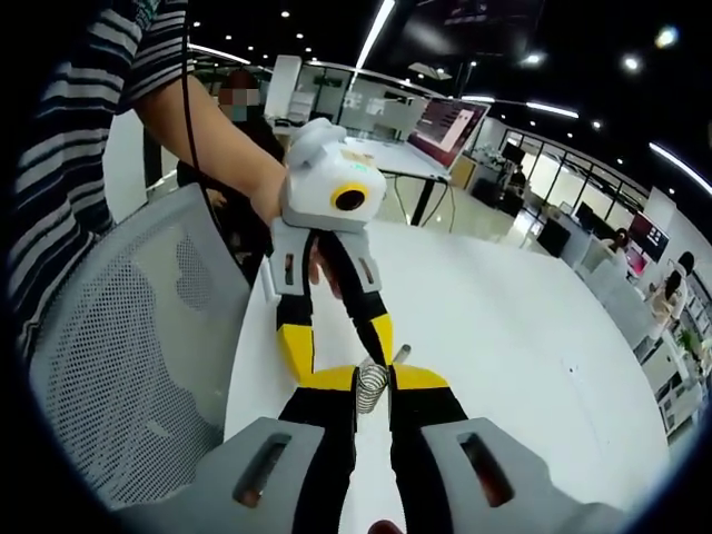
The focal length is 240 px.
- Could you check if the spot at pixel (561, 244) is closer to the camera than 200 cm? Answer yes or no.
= No
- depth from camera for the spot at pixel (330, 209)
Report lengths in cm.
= 17.4
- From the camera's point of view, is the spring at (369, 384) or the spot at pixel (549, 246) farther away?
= spot at pixel (549, 246)
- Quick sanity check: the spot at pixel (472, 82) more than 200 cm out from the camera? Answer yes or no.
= Yes
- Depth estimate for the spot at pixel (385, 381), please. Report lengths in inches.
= 4.5
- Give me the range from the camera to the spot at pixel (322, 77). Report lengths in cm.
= 431.1
